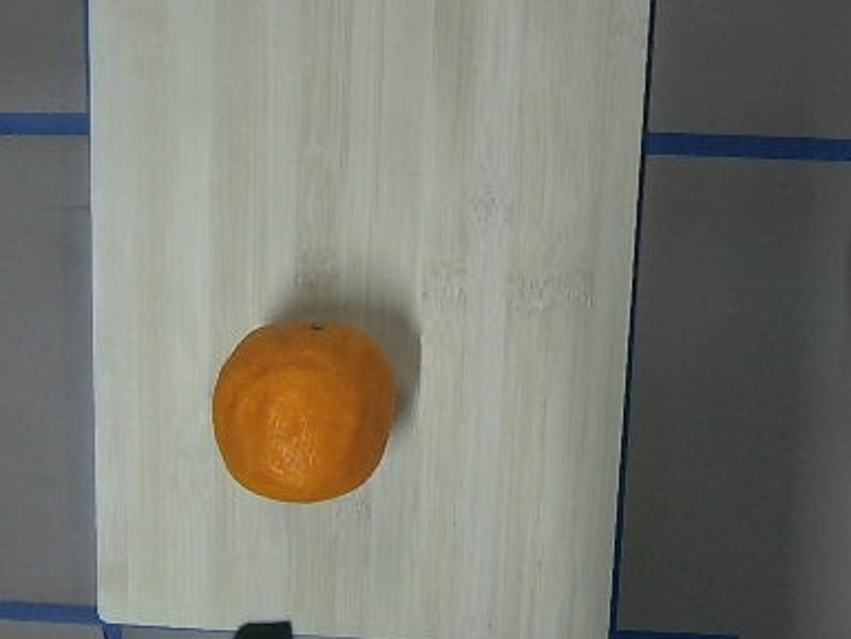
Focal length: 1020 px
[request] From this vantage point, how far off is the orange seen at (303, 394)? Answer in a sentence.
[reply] The camera sees the orange seen at (303, 394) at a depth of 40.2 cm.
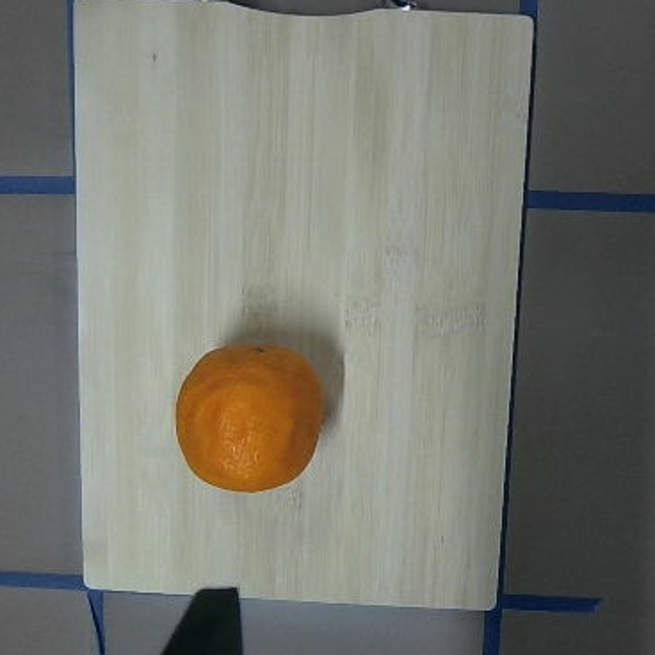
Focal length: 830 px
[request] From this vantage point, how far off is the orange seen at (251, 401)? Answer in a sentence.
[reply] The camera sees the orange seen at (251, 401) at a depth of 40.0 cm.
